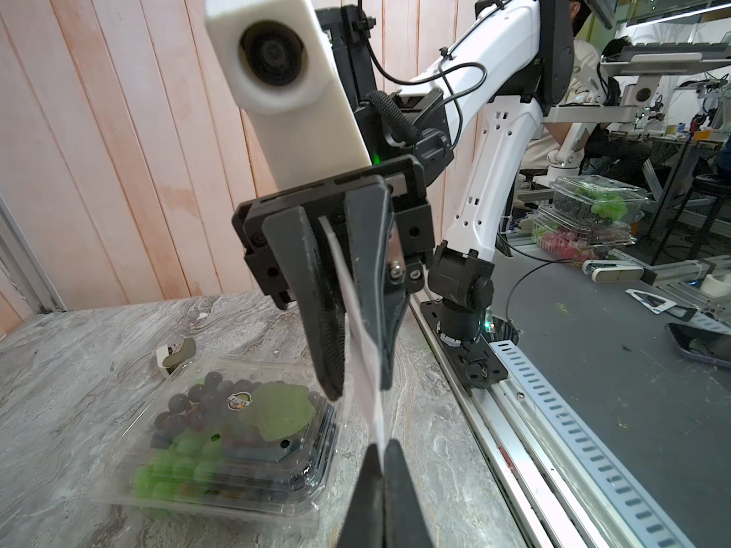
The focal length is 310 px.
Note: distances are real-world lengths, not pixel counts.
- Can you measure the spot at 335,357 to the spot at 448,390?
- It comes to 33.3 cm.
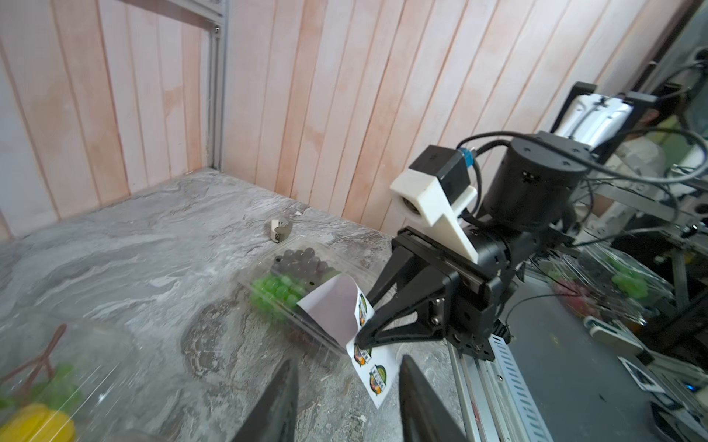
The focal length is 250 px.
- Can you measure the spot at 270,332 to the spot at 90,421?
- It comes to 18.6 cm.
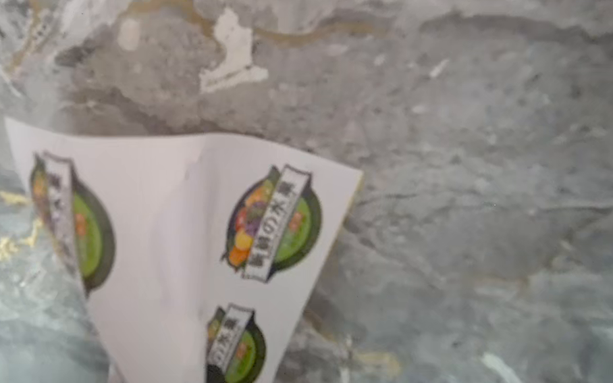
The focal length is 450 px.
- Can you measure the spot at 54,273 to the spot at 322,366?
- It comes to 5.9 cm.
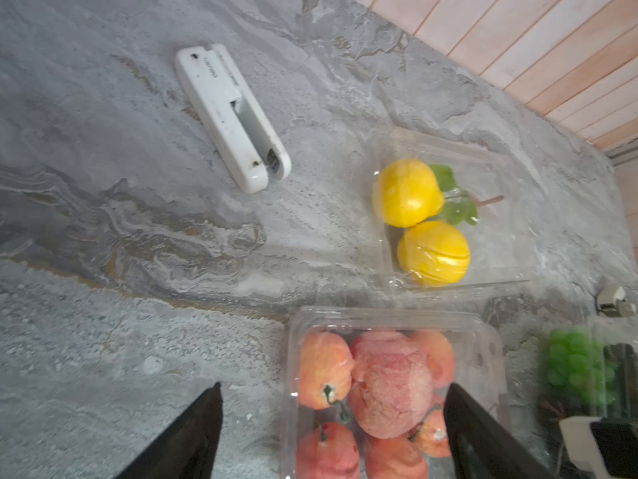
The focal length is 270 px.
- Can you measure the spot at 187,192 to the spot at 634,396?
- It comes to 48.0 cm.
